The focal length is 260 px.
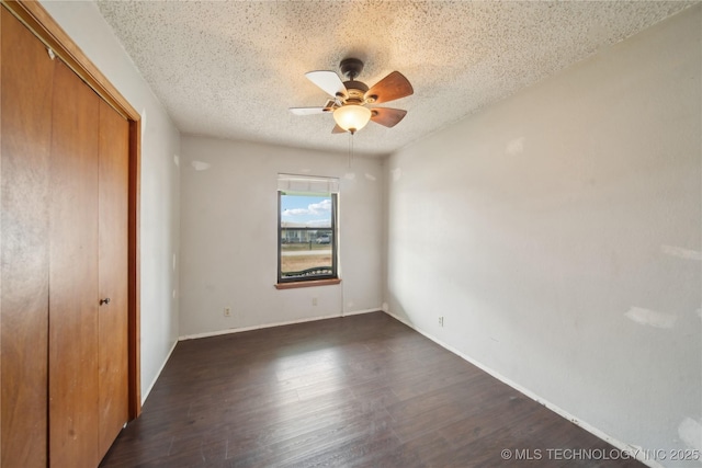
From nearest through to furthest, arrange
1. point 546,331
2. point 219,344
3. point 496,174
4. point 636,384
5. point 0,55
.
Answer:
point 0,55 → point 636,384 → point 546,331 → point 496,174 → point 219,344

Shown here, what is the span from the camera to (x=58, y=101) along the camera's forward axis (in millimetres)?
1106

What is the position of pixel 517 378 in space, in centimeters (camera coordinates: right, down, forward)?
(140, 122, 219)

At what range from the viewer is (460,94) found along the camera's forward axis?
2.23 m

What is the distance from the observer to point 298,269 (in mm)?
3855

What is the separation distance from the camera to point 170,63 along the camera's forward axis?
5.84ft

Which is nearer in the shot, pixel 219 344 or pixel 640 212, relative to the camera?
pixel 640 212

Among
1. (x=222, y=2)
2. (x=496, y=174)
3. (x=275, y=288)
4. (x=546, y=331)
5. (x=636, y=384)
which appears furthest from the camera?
(x=275, y=288)

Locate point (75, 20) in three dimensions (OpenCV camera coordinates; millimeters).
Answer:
(-1236, -958, 1164)

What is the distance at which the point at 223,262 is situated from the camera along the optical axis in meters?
3.27

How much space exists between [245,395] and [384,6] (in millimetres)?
2764

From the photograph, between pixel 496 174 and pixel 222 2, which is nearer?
pixel 222 2

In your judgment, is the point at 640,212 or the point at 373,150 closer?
the point at 640,212

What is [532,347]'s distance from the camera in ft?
6.82

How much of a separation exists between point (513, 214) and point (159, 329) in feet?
10.8

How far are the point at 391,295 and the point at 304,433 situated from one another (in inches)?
98.7

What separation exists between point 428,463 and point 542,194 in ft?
6.54

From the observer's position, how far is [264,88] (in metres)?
2.09

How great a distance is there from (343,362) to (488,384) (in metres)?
1.31

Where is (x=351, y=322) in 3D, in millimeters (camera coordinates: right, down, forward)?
(8, 1250, 3654)

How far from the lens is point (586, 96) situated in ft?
5.75

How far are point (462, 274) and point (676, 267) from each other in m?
1.48

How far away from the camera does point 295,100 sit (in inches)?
89.9
